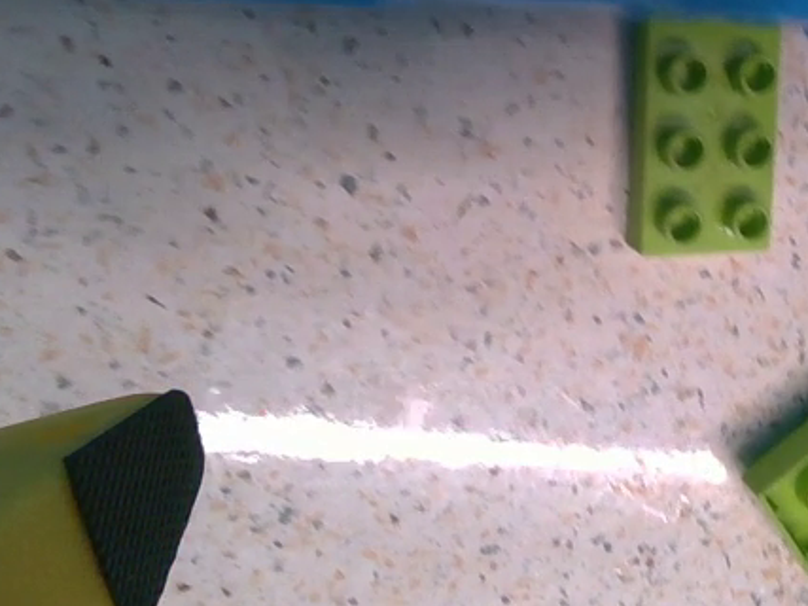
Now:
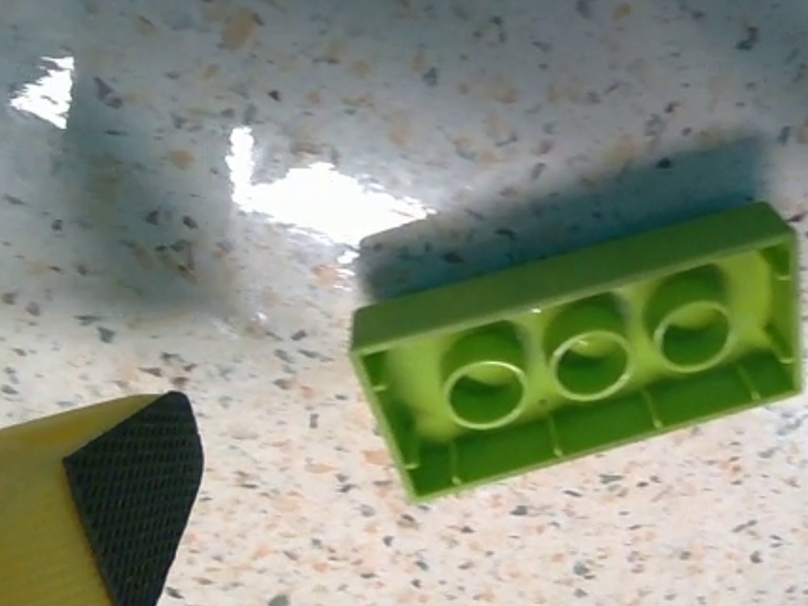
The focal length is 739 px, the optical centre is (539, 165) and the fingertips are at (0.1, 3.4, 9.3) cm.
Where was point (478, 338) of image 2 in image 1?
out of view
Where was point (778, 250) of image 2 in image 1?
out of view
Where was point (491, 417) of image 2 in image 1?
out of view
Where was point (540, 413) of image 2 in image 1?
out of view
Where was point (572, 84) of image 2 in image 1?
[803, 303]
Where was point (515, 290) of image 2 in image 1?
out of view
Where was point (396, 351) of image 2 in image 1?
[772, 492]
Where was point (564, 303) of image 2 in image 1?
out of view
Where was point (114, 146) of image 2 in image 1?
[593, 433]
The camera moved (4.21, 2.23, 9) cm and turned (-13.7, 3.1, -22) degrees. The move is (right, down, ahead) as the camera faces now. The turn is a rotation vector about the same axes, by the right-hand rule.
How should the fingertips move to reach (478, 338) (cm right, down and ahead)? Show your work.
Match in image 1: out of view, so can't triangulate
Estimated depth ≈ 10.8 cm
Right of the camera = (x − centre x) × depth / focal length = (478 − 539) × 10.8 / 739 = -0.9 cm
Down from the camera = (y − centre y) × depth / focal length = (338 − 165) × 10.8 / 739 = 2.5 cm
From the fingertips = (right, down, depth) − fingertips = (-0.9, 2.5, 10.8) − (0.1, 3.4, 9.3) = (-1.0, -0.9, 1.5) cm
Would the fingertips close on that exact spot? no
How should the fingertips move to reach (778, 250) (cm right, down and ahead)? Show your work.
Match in image 1: out of view, so can't triangulate
Estimated depth ≈ 10.6 cm
Right of the camera = (x − centre x) × depth / focal length = (778 − 539) × 10.6 / 739 = 3.4 cm
Down from the camera = (y − centre y) × depth / focal length = (250 − 165) × 10.6 / 739 = 1.2 cm
From the fingertips = (right, down, depth) − fingertips = (3.4, 1.2, 10.6) − (0.1, 3.4, 9.3) = (3.3, -2.2, 1.3) cm
Would the fingertips close on that exact spot? no
